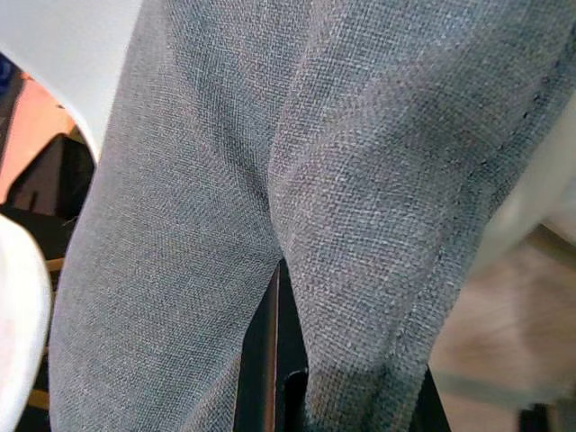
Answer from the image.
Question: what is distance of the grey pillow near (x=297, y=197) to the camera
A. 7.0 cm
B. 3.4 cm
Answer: A.

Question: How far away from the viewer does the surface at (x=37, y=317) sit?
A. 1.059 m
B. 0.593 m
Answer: B.

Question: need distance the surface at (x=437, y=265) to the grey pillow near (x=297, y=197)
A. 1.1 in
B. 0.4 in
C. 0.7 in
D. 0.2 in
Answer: A.

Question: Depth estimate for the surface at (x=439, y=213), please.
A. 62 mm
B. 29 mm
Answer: A.

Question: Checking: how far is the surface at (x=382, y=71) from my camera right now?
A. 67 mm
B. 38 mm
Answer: A.

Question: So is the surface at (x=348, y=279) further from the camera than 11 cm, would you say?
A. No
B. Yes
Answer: A.

